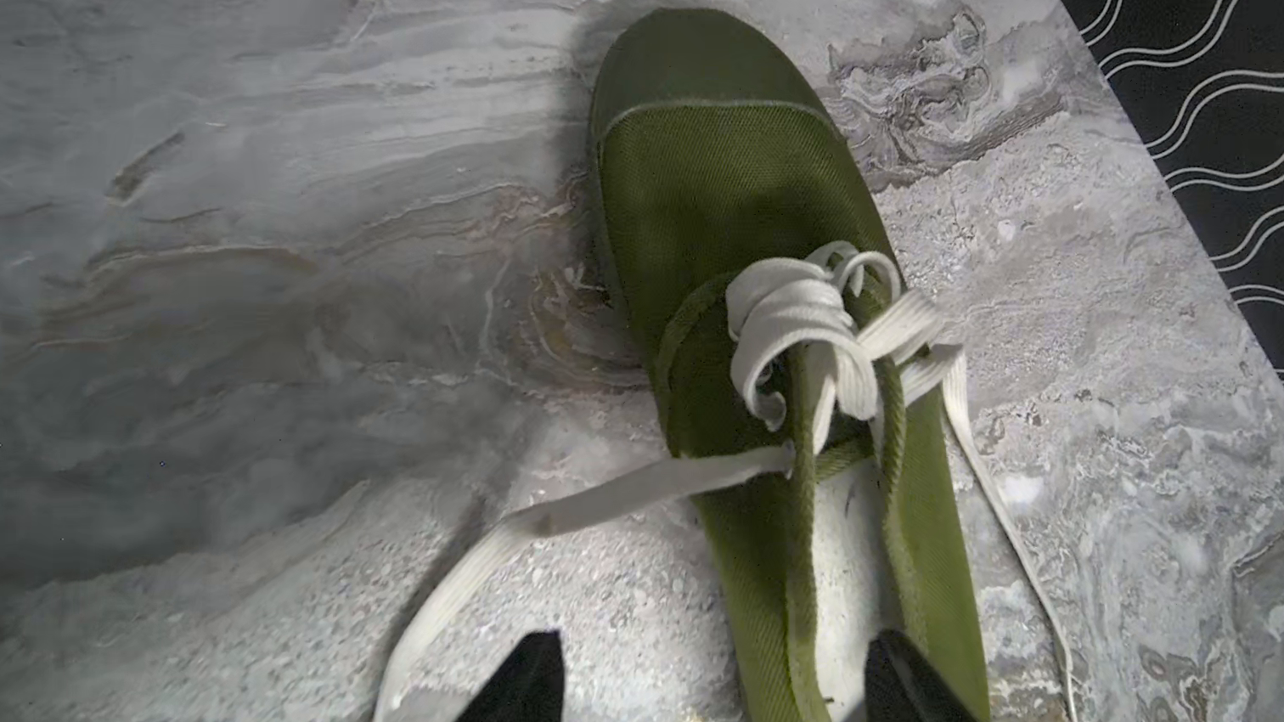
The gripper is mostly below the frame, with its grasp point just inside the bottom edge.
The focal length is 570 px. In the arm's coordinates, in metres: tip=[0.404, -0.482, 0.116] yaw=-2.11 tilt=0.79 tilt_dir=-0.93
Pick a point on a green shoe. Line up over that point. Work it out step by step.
Green shoe: pixel (729, 104)
Going straight down, the gripper lands at: (614, 592)
Gap right in the image ≈ 0.022 m
Gap up in the image ≈ 0.137 m
Image right, in the arm's axes = (cos(yaw), sin(yaw)) = (cos(-2.11), sin(-2.11)) = (-0.513, -0.858)
Image up, in the arm's axes = (-sin(yaw), cos(yaw)) = (0.858, -0.513)
Move = gap right × image right + gap up × image up = 0.022 × (-0.513, -0.858) + 0.137 × (0.858, -0.513) = (0.106, -0.089) m
Goal = tip + move = (0.404, -0.482) + (0.106, -0.089) = (0.510, -0.571) m
Distance to move = √(0.106² + (-0.089)²) = 0.138 m
Lined up before moving (within 0.02 m)? 0.138 ≥ 0.02, so no
